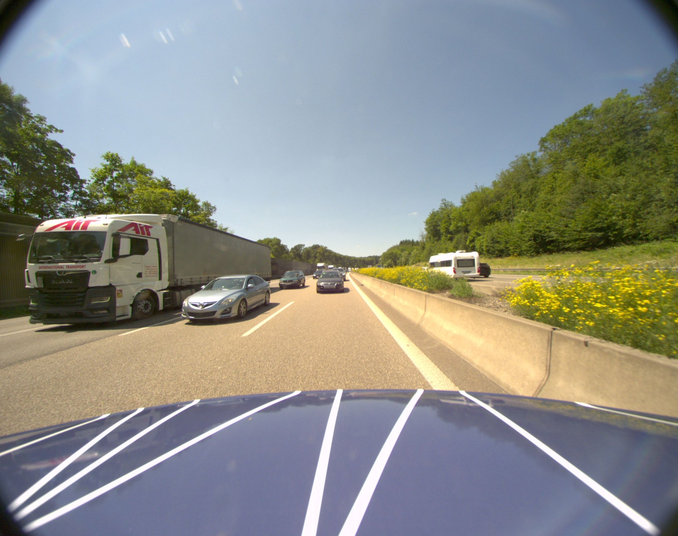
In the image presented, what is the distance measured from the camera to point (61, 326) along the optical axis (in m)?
7.00

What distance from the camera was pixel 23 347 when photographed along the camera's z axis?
19.7 ft

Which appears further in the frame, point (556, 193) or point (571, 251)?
point (556, 193)

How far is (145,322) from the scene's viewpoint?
8.44m

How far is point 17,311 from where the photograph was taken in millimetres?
10990

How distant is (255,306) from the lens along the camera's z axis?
31.0 ft

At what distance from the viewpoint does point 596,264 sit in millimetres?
23296

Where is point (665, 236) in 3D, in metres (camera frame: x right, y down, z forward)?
(30.42, -3.20, 22.30)

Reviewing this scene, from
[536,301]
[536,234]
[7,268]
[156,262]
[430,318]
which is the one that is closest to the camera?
[536,301]

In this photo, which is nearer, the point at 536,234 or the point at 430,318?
the point at 430,318

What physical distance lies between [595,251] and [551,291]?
3454 centimetres

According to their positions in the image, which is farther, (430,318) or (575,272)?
(575,272)

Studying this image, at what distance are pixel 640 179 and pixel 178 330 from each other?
4236 centimetres

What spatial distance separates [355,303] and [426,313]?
5.35 metres

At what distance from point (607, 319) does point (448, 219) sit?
73.4 m

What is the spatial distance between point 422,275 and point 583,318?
636cm

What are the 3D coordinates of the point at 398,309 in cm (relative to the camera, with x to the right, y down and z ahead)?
(200, 132, 817)

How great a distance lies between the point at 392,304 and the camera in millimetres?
9114

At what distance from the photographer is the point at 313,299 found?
43.2 ft

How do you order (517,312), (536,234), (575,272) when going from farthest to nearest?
1. (536,234)
2. (575,272)
3. (517,312)

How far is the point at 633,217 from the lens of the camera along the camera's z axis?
24174 millimetres

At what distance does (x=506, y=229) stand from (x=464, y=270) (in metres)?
31.3

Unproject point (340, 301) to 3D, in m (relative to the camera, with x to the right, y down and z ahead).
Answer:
(0.03, 1.54, 12.02)
